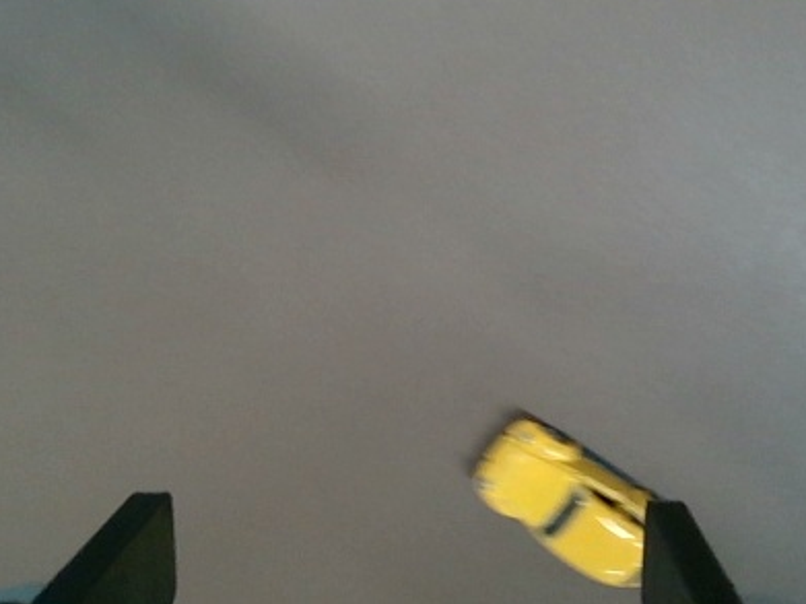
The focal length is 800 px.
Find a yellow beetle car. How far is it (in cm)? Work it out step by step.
Location: (584, 510)
Endpoints: (542, 544), (600, 459)
Size in pixels = sqrt((600 - 542)**2 + (544 - 459)**2) = 103 px
Real size ~ 4.9 cm
Depth = focal length * real size / size in pixels = 800 * 4.9 / 103 = 38.1 cm
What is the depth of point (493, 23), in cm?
35.0
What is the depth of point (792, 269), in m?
0.369
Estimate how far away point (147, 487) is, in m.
0.406
